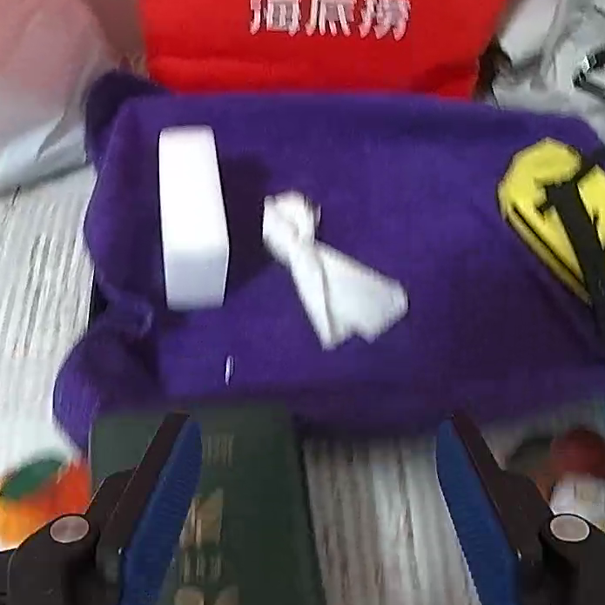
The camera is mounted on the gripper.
estimated width of the white rectangular block (millimetres) ... 30
depth to the purple towel (millimetres) ... 340
approx. length of the white rectangular block (millimetres) ... 96
